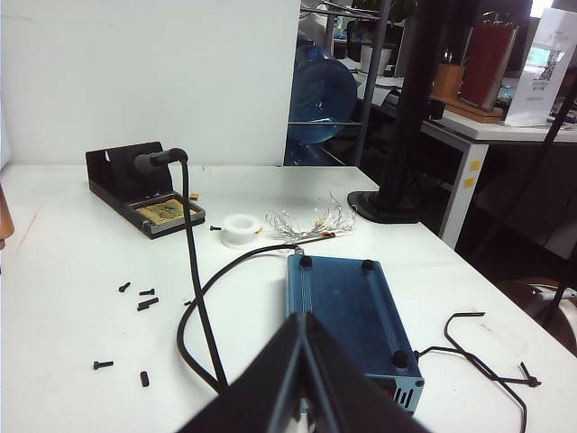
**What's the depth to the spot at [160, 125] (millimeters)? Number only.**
627

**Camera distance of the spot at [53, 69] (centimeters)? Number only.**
55.2

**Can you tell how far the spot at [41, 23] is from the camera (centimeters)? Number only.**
52.3

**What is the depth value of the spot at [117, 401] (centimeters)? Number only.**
27.7

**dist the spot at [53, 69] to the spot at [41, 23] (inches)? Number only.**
2.3

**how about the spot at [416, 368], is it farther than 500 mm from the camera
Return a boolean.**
false

